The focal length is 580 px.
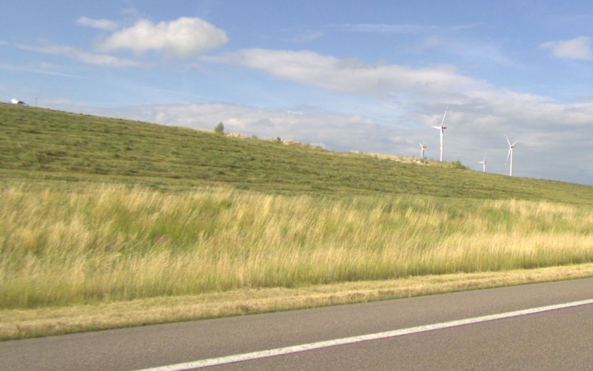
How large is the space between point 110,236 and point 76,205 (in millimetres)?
3000

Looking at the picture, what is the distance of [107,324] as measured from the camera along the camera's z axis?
28.4ft

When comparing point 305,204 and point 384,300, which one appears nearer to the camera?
point 384,300

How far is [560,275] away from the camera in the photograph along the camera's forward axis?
15.2m

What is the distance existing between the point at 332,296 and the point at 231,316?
2.63m

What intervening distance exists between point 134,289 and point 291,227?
40.8 ft

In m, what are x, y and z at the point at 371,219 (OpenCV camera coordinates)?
(4.04, 1.74, 30.50)

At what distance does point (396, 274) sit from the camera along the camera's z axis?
15717 mm

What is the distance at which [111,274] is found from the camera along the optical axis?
41.3ft

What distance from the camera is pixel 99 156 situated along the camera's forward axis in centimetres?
4118

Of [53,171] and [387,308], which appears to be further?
[53,171]

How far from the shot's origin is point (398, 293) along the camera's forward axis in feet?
38.7

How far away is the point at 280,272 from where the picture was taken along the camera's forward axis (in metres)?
14.2

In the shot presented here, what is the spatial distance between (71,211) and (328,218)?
10.6 metres

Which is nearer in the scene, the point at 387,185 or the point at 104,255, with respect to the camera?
the point at 104,255

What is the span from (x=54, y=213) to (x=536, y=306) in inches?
691

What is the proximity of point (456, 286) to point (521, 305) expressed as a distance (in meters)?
3.17

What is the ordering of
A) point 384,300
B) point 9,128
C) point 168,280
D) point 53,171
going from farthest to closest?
point 9,128, point 53,171, point 168,280, point 384,300

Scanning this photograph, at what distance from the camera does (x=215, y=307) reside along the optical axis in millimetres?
10010

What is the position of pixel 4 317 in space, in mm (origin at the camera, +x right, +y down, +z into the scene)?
(-4523, 1999, 9642)

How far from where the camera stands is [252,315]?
31.0ft

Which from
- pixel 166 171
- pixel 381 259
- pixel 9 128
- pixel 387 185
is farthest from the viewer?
pixel 387 185

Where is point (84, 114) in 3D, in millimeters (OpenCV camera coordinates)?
(-24921, -8006, 73739)
